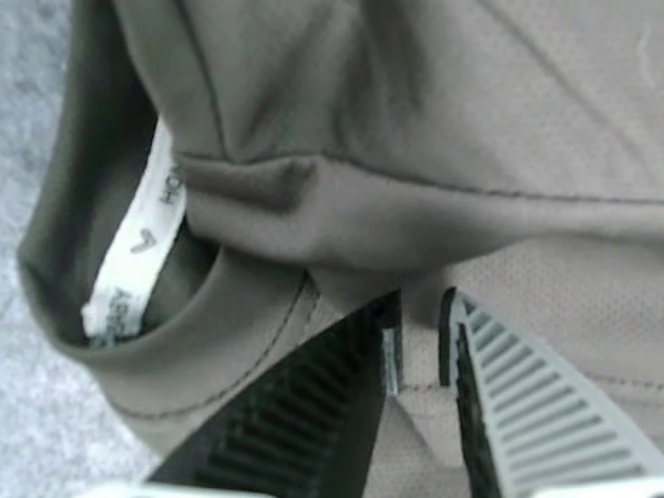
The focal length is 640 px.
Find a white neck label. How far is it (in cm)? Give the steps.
Pixel: (148, 228)
Endpoints: (119, 229), (169, 249)
Apparent span = √((169 − 119)² + (249 − 229)²) = 54 px
Actual span ≈ 1.1 cm
Distance from the camera = focal length × actual span / apparent span = 640 × 1.1 / 54 = 13.0 cm
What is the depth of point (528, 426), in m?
0.089
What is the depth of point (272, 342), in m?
0.137
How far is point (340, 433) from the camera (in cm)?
9.4
